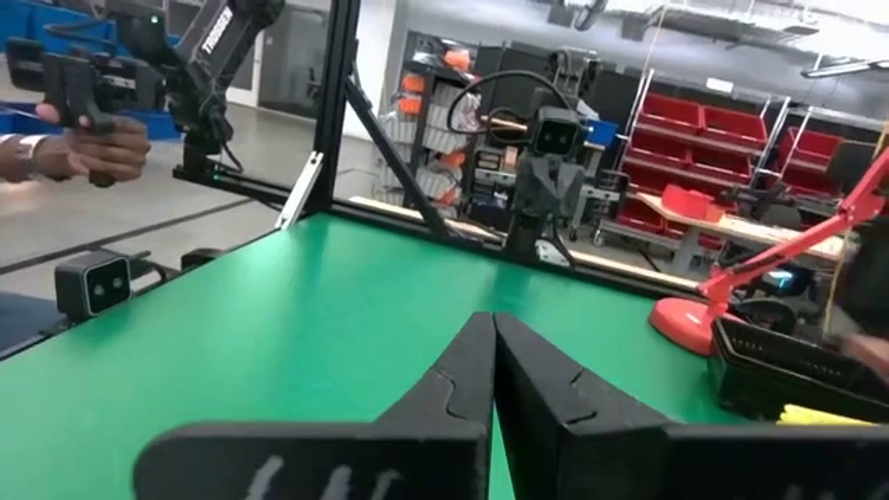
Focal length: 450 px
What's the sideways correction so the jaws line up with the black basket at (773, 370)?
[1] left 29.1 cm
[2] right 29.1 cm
2
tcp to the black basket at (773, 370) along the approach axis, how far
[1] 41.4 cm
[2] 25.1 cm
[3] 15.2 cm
2
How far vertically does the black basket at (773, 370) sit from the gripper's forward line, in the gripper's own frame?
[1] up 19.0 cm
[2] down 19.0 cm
2
